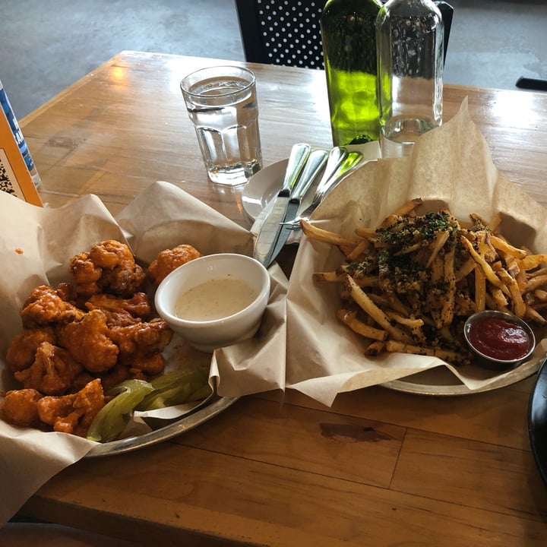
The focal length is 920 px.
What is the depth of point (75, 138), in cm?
114.5
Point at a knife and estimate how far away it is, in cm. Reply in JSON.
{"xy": [280, 203], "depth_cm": 89.7}
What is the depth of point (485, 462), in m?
0.682
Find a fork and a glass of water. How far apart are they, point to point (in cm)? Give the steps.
Fork: pixel (328, 183), depth: about 91.8 cm
Glass of water: pixel (226, 121), depth: about 98.8 cm
Offset in the image plane: about 12.9 cm
Depth offset = 98.8 - 91.8 = 7.0 cm
Total distance = sqrt(offset in the image plane^2 + depth offset^2) = sqrt(12.9^2 + 7.0^2) = 14.7 cm
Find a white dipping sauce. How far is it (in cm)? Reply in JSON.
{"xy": [214, 299], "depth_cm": 78.8}
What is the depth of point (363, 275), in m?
0.778
